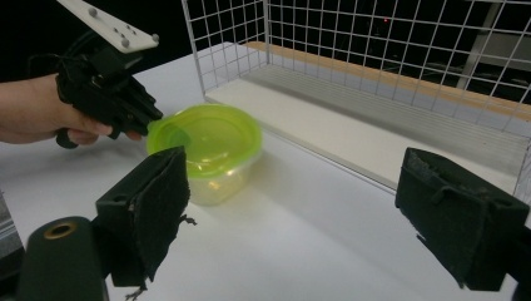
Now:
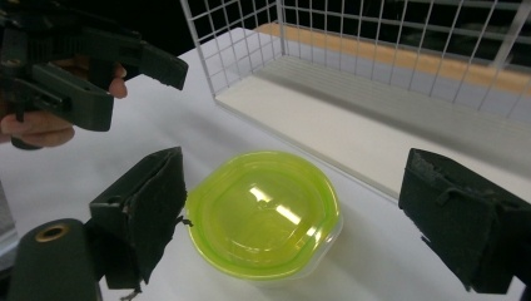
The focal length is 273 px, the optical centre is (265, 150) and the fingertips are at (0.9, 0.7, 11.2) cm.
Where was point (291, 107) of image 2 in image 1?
[274, 103]
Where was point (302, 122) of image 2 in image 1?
[284, 115]
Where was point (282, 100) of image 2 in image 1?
[266, 98]
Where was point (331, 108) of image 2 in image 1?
[309, 106]
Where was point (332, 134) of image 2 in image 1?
[311, 126]
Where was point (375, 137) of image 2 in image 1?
[349, 129]
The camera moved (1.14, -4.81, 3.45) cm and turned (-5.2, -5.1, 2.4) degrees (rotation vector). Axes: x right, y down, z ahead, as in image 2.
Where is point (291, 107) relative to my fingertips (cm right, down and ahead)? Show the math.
Same point in image 1: (274, 103)
Lens distortion: small
With the camera's turn undone = (274, 103) rotated by (5.2, 5.1, -2.4) degrees = (296, 76)
Disparity in y = 76 - 107 = -31 px
Pixels from centre = 76 - 150 = -74 px
Depth = (focal length * move down - pixels from centre * move ahead) / disparity = (273 * (-4.81) - (-74) * 3.45) / (-31) = (-1313.13 - (-255.3)) / (-31) = -1057.83 / (-31) = 34.1 cm
Right of the camera = (x - centre x) * depth / focal length = (291 - 265) * 34.1 / 273 = 3.2 cm
Down from the camera = (y - centre y) * depth / focal length = (107 - 150) * 34.1 / 273 = -5.4 cm
From the fingertips = (right, down, depth) - fingertips = (3.2, -5.4, 34.1) - (0.9, 0.7, 11.2) = (2.3, -6.1, 22.9) cm
Between the fingers? no
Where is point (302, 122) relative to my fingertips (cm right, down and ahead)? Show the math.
Same point in image 1: (284, 115)
Lens distortion: small
With the camera's turn undone = (284, 115) rotated by (5.2, 5.1, -2.4) degrees = (307, 88)
Disparity in y = 88 - 122 = -34 px
Pixels from centre = 88 - 150 = -62 px
Depth = (focal length * move down - pixels from centre * move ahead) / disparity = (273 * (-4.81) - (-62) * 3.45) / (-34) = (-1313.13 - (-213.9)) / (-34) = -1099.23 / (-34) = 32.3 cm
Right of the camera = (x - centre x) * depth / focal length = (302 - 265) * 32.3 / 273 = 4.4 cm
Down from the camera = (y - centre y) * depth / focal length = (122 - 150) * 32.3 / 273 = -3.3 cm
From the fingertips = (right, down, depth) - fingertips = (4.4, -3.3, 32.3) - (0.9, 0.7, 11.2) = (3.5, -4.0, 21.1) cm
Between the fingers? no
